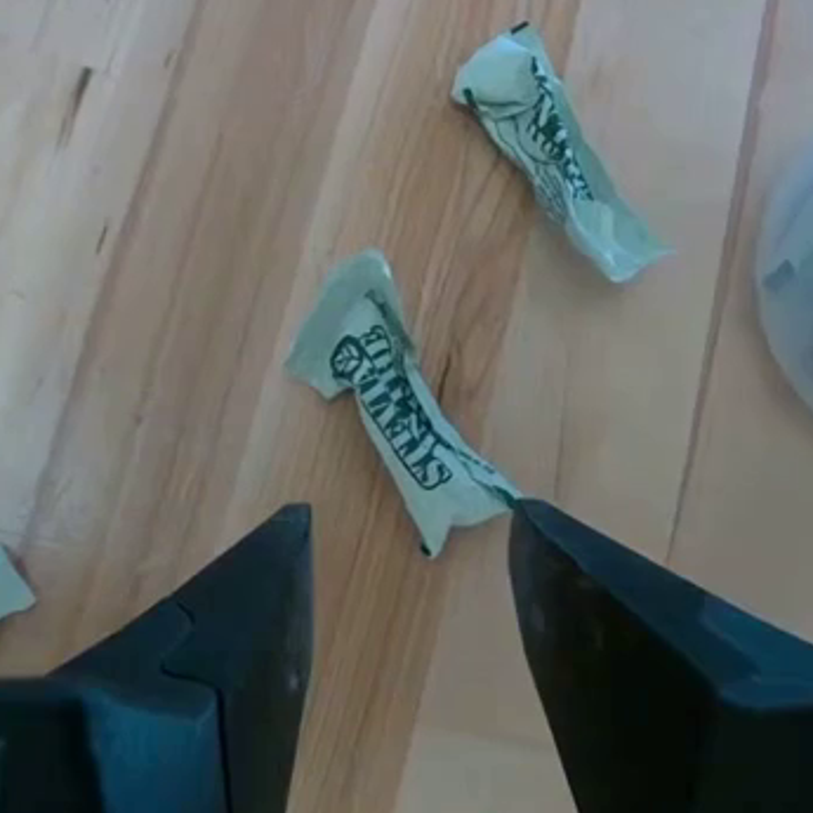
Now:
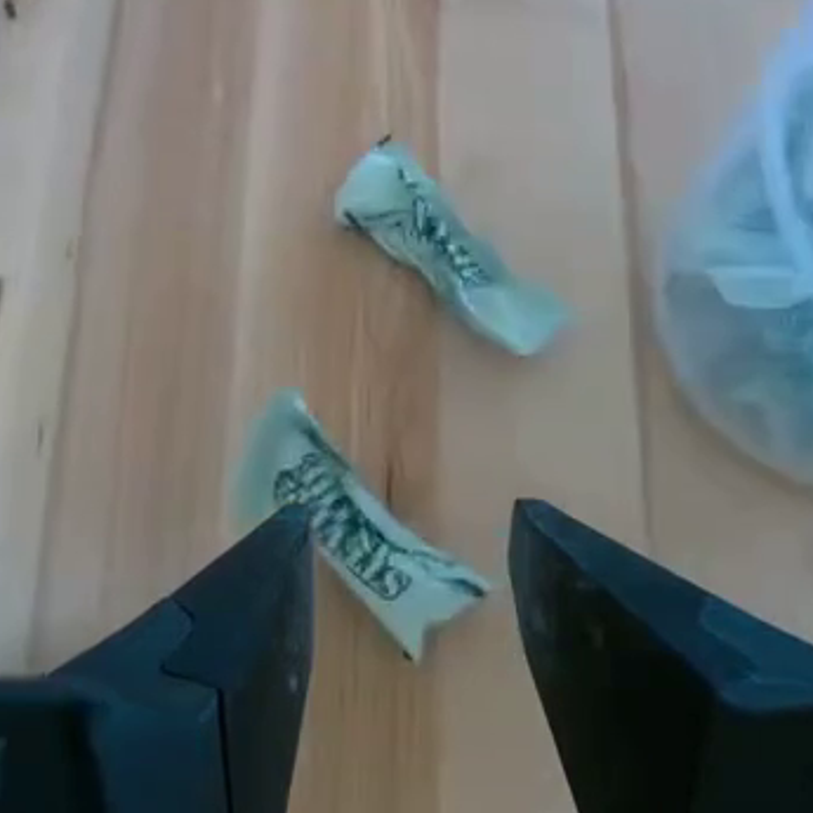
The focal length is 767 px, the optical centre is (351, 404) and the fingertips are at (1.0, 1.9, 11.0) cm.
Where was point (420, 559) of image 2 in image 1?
[462, 458]
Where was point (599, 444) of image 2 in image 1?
[662, 388]
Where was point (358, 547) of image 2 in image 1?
[406, 430]
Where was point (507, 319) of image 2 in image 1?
[606, 239]
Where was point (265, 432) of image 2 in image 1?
[336, 292]
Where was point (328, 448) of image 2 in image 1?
[397, 325]
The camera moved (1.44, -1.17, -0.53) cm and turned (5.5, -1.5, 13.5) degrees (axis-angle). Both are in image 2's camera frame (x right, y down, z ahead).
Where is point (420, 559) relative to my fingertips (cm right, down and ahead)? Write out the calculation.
Same point in image 1: (462, 458)
Lens distortion: small
Without the rotation = (462, 458) rotated by (-5.5, 1.5, -13.5) degrees = (502, 502)
Shift in x = 502 - 420 = 82 px
Pixels from centre = 502 - 351 = 151 px
Depth = (focal length * move right - pixels from centre * move ahead) / shift = (767 * 1.44 - 151 * (-0.53)) / 82 = (1104.48 - (-80.03)) / 82 = 1184.51 / 82 = 14.4 cm
Right of the camera = (x - centre x) * depth / focal length = (420 - 351) * 14.4 / 767 = 1.3 cm
Down from the camera = (y - centre y) * depth / focal length = (559 - 404) * 14.4 / 767 = 2.9 cm
From the fingertips = (right, down, depth) - fingertips = (1.3, 2.9, 14.4) - (1.0, 1.9, 11.0) = (0.3, 1.0, 3.4) cm
Between the fingers? no
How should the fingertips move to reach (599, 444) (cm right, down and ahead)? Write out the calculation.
Same point in image 1: (662, 388)
Lens distortion: small
Without the rotation = (662, 388) rotated by (-5.5, 1.5, -13.5) degrees = (681, 386)
Shift in x = 681 - 599 = 82 px
Pixels from centre = 681 - 351 = 330 px
Depth = (focal length * move right - pixels from centre * move ahead) / shift = (767 * 1.44 - 330 * (-0.53)) / 82 = (1104.48 - (-174.9)) / 82 = 1279.38 / 82 = 15.6 cm
Right of the camera = (x - centre x) * depth / focal length = (599 - 351) * 15.6 / 767 = 5.0 cm
Down from the camera = (y - centre y) * depth / focal length = (444 - 404) * 15.6 / 767 = 0.8 cm
From the fingertips = (right, down, depth) - fingertips = (5.0, 0.8, 15.6) - (1.0, 1.9, 11.0) = (4.0, -1.1, 4.6) cm
Between the fingers? no
